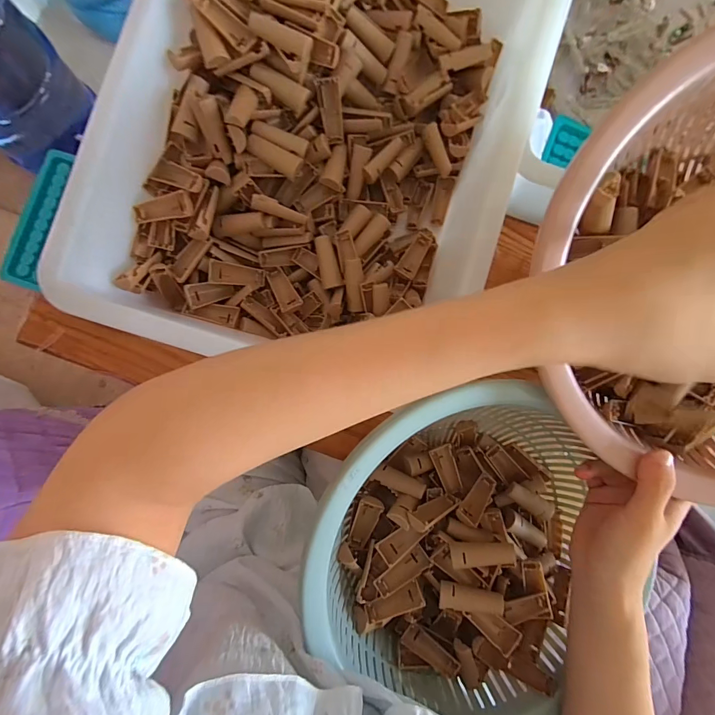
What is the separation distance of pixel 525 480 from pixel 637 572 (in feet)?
0.401

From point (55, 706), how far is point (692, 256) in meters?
0.267

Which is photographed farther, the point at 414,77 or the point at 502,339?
the point at 414,77

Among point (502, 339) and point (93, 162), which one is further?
point (93, 162)

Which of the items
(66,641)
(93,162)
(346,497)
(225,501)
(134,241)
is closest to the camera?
(66,641)

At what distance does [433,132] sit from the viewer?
15.50 inches

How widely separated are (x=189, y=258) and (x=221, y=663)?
31.6 cm

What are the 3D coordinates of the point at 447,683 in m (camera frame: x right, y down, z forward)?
(0.078, 0.282, 0.318)

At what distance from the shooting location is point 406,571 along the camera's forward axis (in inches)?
12.61

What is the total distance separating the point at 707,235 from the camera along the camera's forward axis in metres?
0.143

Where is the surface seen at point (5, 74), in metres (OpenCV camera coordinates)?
(-0.615, -0.492, 0.729)

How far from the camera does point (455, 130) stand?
0.386m

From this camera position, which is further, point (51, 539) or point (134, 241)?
point (134, 241)

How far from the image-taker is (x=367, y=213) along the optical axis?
0.396 meters

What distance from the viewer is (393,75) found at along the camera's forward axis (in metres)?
0.388

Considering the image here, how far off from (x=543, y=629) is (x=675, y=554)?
39.6 cm

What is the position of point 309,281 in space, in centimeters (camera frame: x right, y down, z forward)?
(-4.8, -7.6, 40.1)

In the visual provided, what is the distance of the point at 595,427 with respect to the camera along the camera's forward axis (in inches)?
10.04

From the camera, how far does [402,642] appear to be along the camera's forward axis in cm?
32.1

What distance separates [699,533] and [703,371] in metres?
0.641

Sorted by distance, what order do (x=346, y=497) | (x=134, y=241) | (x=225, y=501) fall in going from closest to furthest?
(x=346, y=497)
(x=134, y=241)
(x=225, y=501)

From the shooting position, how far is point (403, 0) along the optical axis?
0.379 m

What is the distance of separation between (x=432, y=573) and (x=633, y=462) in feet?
0.586
